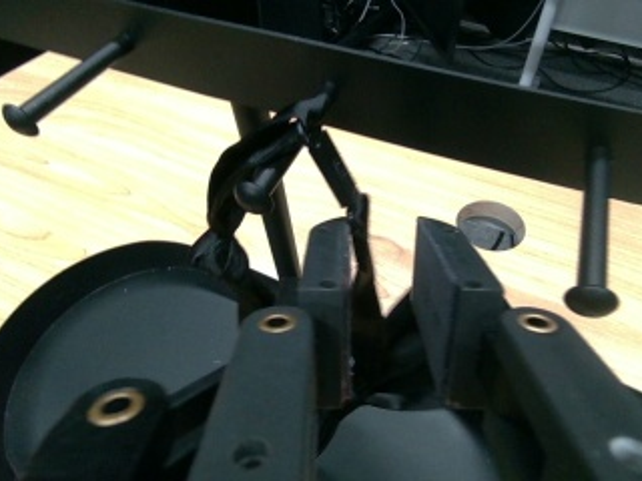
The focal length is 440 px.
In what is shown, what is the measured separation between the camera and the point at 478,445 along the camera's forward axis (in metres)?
0.218

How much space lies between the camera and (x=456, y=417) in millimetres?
228

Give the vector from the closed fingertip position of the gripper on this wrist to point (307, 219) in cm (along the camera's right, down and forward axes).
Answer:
(-2.5, -2.2, 22.1)

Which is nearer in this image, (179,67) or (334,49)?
(334,49)

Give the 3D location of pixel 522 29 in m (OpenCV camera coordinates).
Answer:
(0.762, -0.800, 1.595)

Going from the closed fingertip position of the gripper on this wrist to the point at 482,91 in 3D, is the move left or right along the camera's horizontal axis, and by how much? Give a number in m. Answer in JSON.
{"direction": "right", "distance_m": 0.021}

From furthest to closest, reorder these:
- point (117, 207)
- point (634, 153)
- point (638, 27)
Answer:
point (638, 27) → point (117, 207) → point (634, 153)

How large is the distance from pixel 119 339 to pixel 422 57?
1.683m

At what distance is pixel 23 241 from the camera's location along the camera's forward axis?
341 millimetres

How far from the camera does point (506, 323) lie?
7.0 cm

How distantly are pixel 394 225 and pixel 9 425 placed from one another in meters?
0.262

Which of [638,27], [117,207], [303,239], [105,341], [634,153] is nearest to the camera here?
[634,153]

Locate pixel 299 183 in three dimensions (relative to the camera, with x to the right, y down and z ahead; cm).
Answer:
(-1.7, -4.7, 35.8)

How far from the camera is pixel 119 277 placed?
0.305 metres

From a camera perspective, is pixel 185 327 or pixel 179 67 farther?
pixel 185 327

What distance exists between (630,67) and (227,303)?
188.7 centimetres

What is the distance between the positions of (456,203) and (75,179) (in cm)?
31.9

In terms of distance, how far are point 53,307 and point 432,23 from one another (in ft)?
5.205

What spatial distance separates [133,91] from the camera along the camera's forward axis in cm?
46.9

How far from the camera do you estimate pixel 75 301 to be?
0.295 metres

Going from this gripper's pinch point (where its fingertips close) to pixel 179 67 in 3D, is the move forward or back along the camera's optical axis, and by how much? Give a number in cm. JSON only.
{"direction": "forward", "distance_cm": 1.9}

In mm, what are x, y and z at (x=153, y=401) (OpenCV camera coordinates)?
(-23, 22, 60)

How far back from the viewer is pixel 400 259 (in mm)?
301

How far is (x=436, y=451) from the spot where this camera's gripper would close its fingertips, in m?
0.154

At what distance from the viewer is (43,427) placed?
0.246 m

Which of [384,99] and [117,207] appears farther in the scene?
[117,207]
